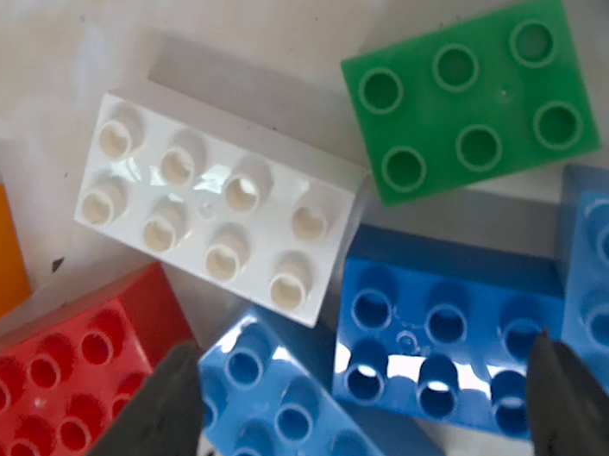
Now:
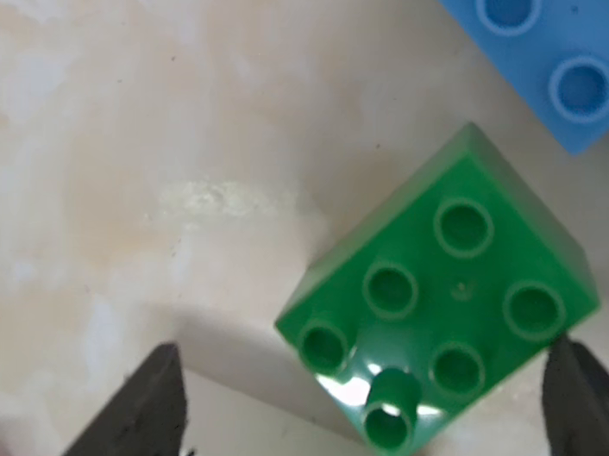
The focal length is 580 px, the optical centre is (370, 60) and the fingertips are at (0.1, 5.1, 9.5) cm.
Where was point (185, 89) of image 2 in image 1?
out of view
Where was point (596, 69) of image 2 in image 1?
out of view
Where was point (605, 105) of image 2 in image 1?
out of view
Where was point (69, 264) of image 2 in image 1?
out of view
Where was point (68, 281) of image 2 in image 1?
[65, 11]
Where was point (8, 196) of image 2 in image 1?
out of view
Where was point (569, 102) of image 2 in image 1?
out of view
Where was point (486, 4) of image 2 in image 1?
out of view
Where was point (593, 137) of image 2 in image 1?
out of view
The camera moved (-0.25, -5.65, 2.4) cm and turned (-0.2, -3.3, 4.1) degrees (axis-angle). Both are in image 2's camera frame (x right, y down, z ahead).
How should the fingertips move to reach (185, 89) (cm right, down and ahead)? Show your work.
In image 1: out of view, so can't triangulate
Estimated depth ~ 12.6 cm
Right of the camera = (x - centre x) * depth / focal length = (185 - 370) * 12.6 / 580 = -4.0 cm
Down from the camera = (y - centre y) * depth / focal length = (89 - 60) * 12.6 / 580 = 0.6 cm
Offset = (right, down, depth) - fingertips = (-4.0, 0.6, 12.6) - (0.1, 5.1, 9.5) = (-4.1, -4.5, 3.1) cm
Between the fingers? no
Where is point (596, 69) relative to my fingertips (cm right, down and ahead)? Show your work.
In image 1: out of view, so can't triangulate
Estimated depth ~ 8.5 cm
Right of the camera = (x - centre x) * depth / focal length = (596 - 370) * 8.5 / 580 = 3.3 cm
Down from the camera = (y - centre y) * depth / focal length = (69 - 60) * 8.5 / 580 = 0.1 cm
Offset = (right, down, depth) - fingertips = (3.3, 0.1, 8.5) - (0.1, 5.1, 9.5) = (3.2, -5.0, -1.0) cm
Between the fingers? no
